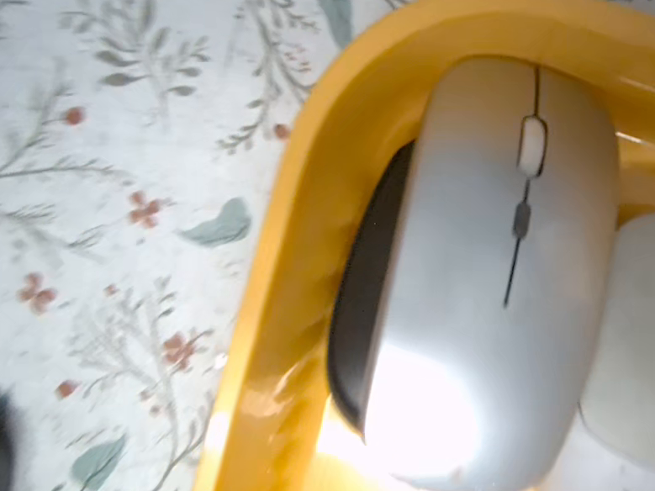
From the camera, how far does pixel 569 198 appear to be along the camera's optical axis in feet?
0.449

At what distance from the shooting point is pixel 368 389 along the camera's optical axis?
14.5 centimetres

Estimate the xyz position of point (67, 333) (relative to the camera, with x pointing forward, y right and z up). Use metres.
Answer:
(0.238, -0.097, -0.032)

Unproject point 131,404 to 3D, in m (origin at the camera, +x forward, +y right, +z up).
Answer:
(0.236, -0.073, -0.058)

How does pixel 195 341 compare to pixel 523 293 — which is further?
pixel 195 341

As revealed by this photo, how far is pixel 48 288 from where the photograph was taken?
23.6 cm

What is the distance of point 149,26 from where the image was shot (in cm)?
20.8

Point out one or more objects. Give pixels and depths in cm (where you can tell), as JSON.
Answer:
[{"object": "silver oval mouse", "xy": [486, 283], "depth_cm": 13.7}, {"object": "black mouse", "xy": [371, 283]}]

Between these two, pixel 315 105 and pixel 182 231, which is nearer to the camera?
pixel 315 105

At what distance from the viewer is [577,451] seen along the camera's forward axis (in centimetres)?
14.8

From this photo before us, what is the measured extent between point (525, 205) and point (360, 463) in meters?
0.117

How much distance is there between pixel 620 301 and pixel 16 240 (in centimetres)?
21.6

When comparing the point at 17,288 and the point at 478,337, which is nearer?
the point at 478,337

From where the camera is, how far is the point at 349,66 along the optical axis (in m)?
0.121

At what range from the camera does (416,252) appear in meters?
0.140

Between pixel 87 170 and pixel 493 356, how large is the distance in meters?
0.161

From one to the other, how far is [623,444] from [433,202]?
0.083 m

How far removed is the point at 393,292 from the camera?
14.0 cm
